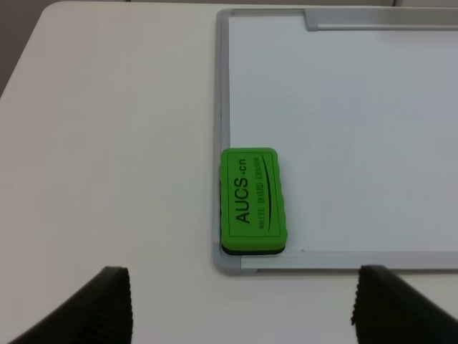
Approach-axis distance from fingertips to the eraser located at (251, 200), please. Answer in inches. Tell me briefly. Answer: The approach depth from the fingertips to the eraser located at (251, 200) is about 11 in.
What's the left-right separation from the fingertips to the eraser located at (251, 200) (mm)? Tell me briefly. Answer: Laterally, the eraser located at (251, 200) lies away from the gripper tips by 16 mm right.
